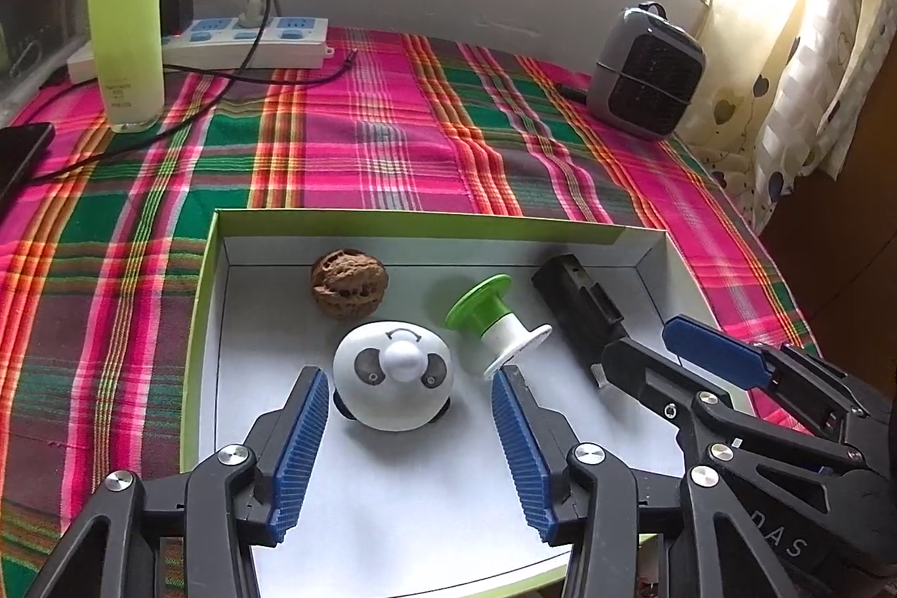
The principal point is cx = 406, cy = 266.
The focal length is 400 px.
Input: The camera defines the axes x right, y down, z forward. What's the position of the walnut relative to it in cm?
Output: (-2.3, 0.4, 15.1)
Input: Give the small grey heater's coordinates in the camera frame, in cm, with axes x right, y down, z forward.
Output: (23.1, -19.8, 30.9)
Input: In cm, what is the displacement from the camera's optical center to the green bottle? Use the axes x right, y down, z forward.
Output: (-17.0, -14.9, 16.2)
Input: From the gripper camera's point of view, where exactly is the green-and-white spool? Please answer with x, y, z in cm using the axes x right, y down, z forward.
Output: (3.2, 1.9, 15.4)
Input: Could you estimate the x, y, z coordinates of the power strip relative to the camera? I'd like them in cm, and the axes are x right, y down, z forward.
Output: (-13.6, -19.2, 27.4)
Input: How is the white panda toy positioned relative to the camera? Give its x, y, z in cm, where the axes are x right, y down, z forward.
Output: (-0.5, 3.9, 13.7)
